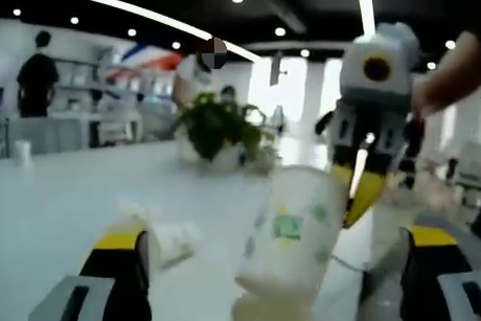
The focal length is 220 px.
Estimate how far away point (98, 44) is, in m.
3.53
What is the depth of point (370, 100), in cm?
20.2
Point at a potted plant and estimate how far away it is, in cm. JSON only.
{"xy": [216, 125], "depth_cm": 75.4}
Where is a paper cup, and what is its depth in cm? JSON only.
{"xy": [289, 250], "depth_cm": 11.0}
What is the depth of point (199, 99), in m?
0.83
